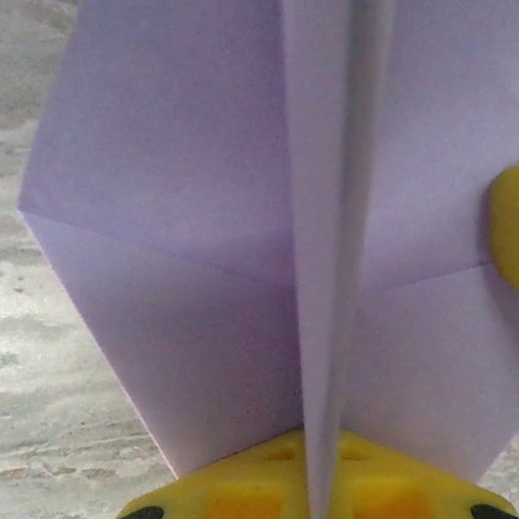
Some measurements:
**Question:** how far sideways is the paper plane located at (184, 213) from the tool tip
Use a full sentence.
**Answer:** The off-center distance of the paper plane located at (184, 213) from the gripper centerline is 2.1 cm to the left.

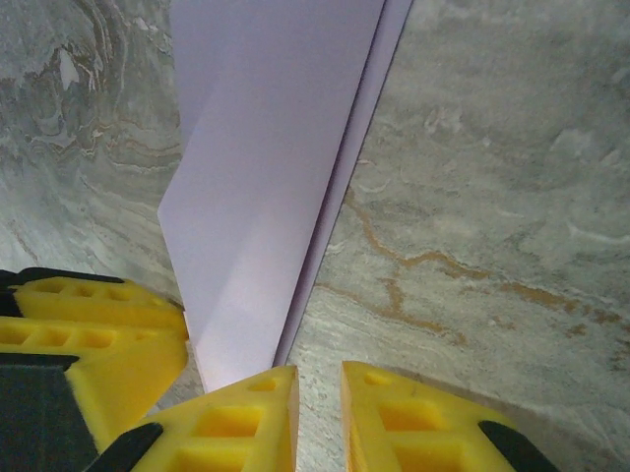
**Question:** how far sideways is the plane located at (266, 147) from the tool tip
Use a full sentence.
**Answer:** The off-center distance of the plane located at (266, 147) from the gripper centerline is 1.5 cm to the left.

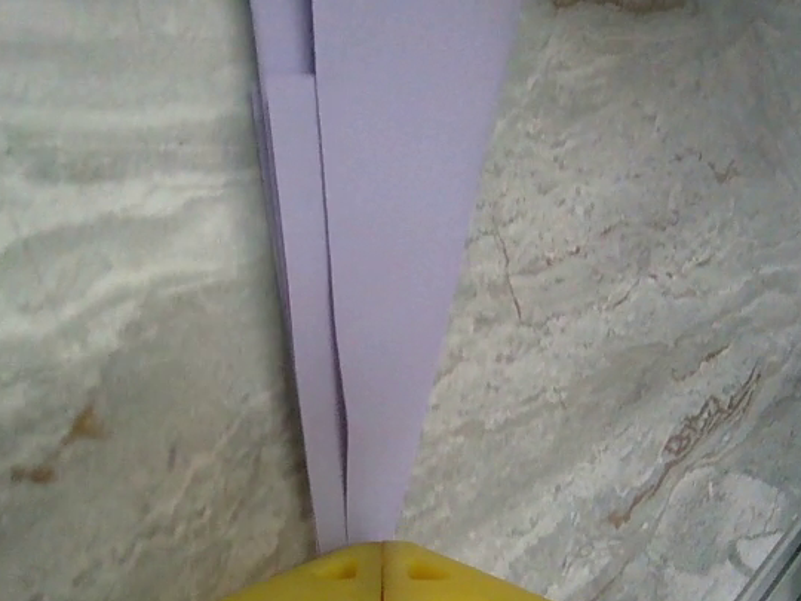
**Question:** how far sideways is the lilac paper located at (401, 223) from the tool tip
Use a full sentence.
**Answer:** The off-center distance of the lilac paper located at (401, 223) from the gripper centerline is 0.3 cm to the right.

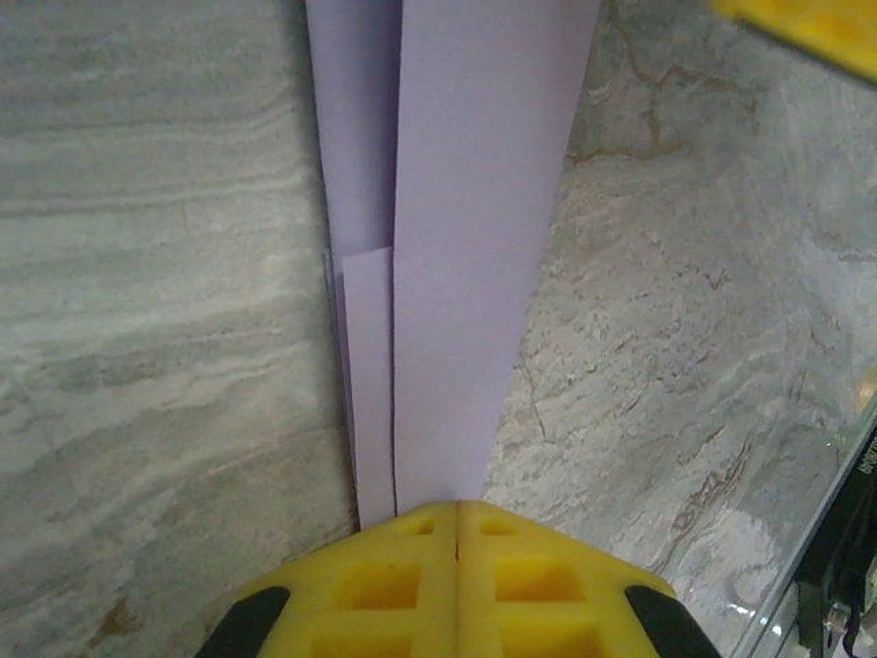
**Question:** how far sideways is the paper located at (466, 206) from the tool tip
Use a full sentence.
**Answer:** The off-center distance of the paper located at (466, 206) from the gripper centerline is 0.2 cm to the right.

